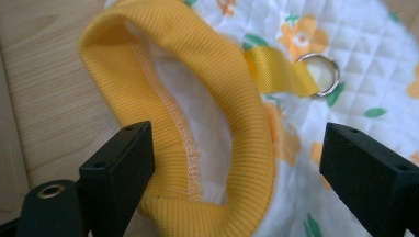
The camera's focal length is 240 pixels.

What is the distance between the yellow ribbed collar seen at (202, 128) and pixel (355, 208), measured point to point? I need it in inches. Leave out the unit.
2.5
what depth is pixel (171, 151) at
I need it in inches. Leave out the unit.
3.8
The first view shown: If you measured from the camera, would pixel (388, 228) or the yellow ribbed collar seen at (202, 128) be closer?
pixel (388, 228)
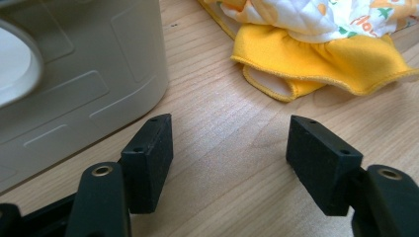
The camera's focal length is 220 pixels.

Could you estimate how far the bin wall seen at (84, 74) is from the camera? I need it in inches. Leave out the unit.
3.0
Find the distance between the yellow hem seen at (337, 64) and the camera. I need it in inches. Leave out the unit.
4.7
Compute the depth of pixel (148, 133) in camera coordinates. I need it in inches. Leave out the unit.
3.0
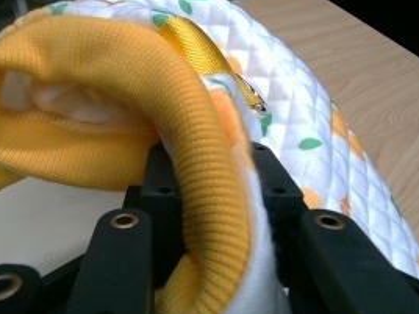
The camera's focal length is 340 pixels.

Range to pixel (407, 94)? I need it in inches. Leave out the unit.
18.7
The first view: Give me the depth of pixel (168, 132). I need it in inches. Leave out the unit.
3.9
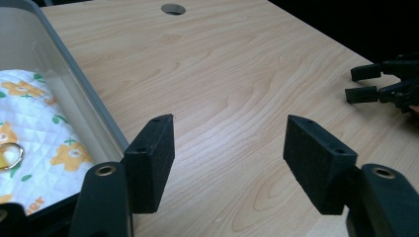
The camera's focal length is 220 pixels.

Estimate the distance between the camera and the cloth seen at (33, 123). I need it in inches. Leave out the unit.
7.4
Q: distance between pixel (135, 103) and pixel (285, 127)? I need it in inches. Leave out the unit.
7.7
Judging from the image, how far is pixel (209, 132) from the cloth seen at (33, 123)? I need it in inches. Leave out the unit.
6.7
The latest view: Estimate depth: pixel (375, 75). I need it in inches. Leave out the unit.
13.8
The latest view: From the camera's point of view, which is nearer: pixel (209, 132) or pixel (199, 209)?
pixel (199, 209)
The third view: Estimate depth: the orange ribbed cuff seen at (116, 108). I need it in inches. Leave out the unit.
4.2
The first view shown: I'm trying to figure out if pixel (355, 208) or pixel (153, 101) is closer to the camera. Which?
pixel (355, 208)
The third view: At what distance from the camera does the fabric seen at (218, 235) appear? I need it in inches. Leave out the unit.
2.9
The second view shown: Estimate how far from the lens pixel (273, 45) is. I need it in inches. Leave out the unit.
4.8
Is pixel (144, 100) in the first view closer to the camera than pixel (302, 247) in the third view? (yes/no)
No
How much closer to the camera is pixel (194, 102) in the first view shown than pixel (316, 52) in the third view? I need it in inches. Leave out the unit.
15.5
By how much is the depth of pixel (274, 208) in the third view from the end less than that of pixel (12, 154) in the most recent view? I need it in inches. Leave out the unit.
3.3
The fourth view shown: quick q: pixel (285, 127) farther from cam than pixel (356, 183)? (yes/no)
Yes
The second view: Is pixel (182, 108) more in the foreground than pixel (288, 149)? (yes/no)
No
